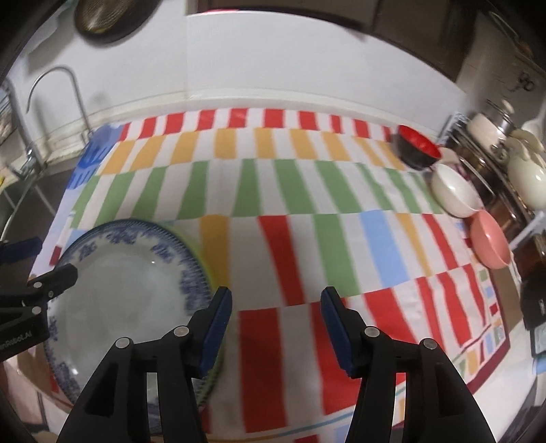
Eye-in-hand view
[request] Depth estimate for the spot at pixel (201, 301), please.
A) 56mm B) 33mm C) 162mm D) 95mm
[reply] C)
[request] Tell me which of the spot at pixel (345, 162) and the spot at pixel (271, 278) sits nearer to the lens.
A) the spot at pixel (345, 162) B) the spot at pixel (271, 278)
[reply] B)
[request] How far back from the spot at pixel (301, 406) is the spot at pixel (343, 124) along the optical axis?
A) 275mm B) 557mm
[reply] A)
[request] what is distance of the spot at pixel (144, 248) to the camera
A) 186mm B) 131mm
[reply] A)
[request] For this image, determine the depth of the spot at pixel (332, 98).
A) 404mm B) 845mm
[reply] A)
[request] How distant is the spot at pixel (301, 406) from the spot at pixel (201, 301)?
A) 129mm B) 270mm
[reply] A)
